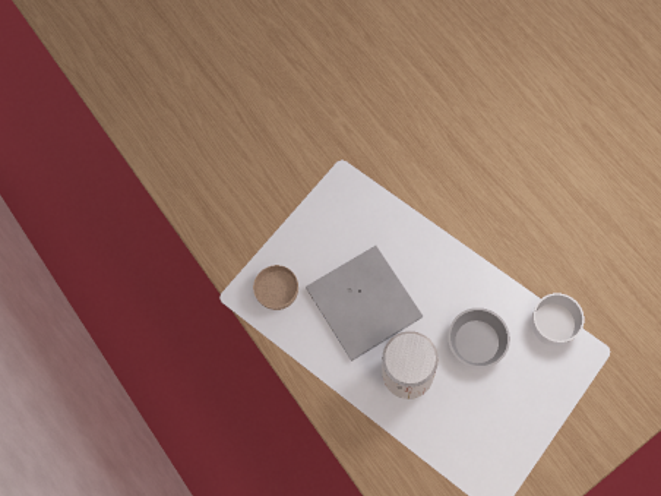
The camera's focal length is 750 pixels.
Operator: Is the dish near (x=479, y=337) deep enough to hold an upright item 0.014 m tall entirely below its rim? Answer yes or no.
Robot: yes
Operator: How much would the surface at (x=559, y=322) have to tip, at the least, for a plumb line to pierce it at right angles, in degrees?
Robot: roughly 0°
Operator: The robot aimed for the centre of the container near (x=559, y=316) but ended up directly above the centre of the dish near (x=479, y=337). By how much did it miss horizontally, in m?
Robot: roughly 0.116 m
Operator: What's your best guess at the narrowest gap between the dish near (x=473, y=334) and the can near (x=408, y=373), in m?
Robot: roughly 0.030 m
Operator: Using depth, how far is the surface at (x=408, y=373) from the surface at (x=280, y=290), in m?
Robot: roughly 0.258 m
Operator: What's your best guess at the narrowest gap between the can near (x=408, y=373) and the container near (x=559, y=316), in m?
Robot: roughly 0.153 m
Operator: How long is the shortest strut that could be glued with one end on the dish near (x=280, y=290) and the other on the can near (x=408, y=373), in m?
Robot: roughly 0.160 m
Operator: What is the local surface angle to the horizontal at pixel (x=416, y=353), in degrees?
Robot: roughly 0°
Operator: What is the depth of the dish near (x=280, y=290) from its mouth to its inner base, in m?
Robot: roughly 0.019 m
